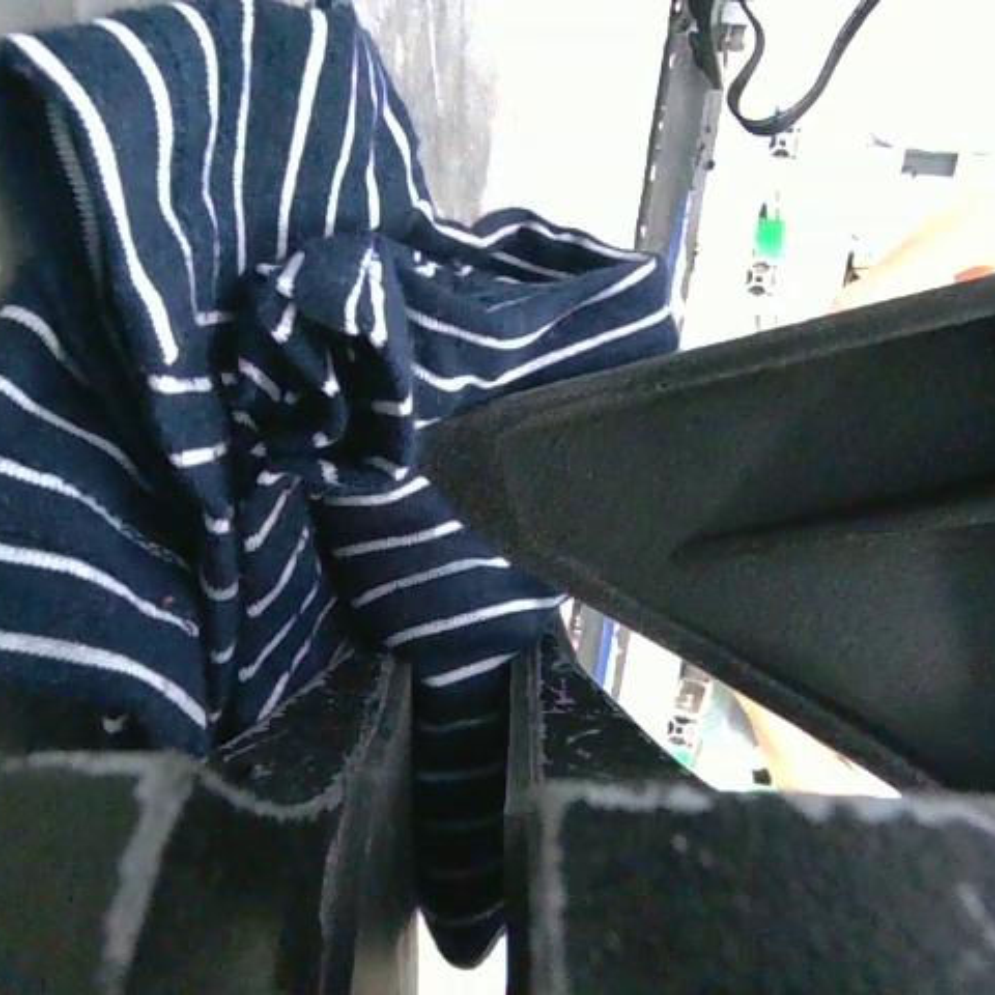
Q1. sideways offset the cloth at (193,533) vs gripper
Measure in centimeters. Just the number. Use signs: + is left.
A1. 2.6

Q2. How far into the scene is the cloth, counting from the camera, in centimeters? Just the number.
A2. 8.8

